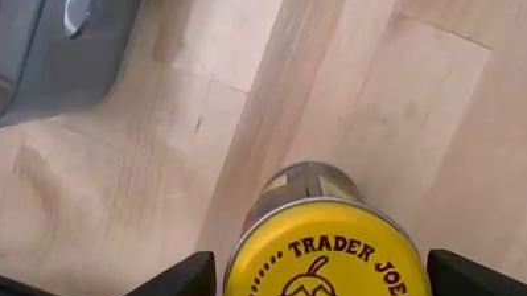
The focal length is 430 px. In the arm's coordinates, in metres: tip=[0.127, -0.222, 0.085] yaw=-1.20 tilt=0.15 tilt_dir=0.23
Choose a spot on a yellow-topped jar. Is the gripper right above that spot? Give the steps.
Yellow-topped jar: at (329, 287)
Going straight down, the gripper lands at: (314, 271)
Error right in the picture ≈ 0.002 m
Error up in the picture ≈ 0.002 m
Picture right, in the arm's axes = (cos(yaw), sin(yaw)) = (cos(-1.20), sin(-1.20)) = (0.362, -0.932)
Picture up, in the arm's axes = (-sin(yaw), cos(yaw)) = (0.932, 0.362)
Move = error right · picture right + error up · picture up = 0.002 · (0.362, -0.932) + 0.002 · (0.932, 0.362) = (0.003, -0.001) m
Target = tip + move = (0.127, -0.222) + (0.003, -0.001) = (0.130, -0.223) m
Length of the move = √(0.003² + (-0.001)²) = 0.003 m
Lined up (within 0.02 m)? 0.003 < 0.02, so yes
